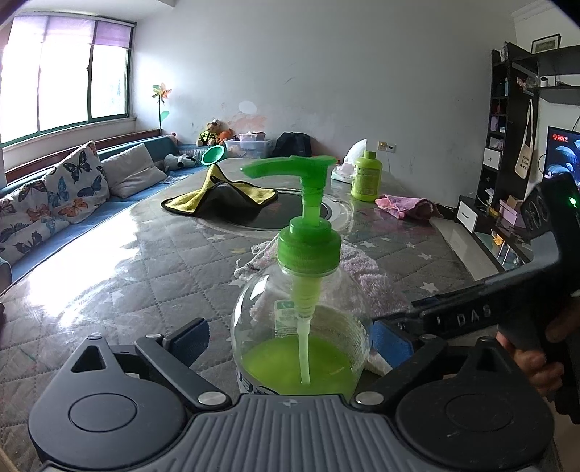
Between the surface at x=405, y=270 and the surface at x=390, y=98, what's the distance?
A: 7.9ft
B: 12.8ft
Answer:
A
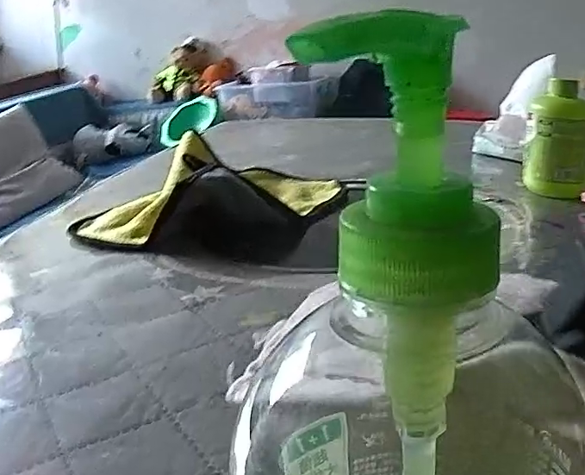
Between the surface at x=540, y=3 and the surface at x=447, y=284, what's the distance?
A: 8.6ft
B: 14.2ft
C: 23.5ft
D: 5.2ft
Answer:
A
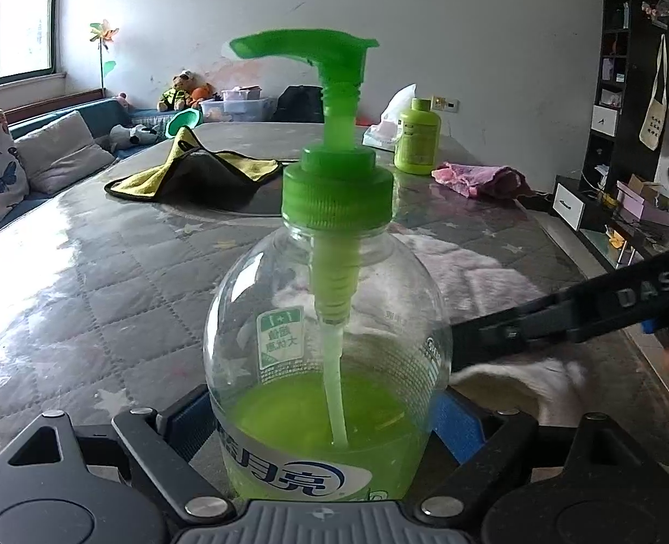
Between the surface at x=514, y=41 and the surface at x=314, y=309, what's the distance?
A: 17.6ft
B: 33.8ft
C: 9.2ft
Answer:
C
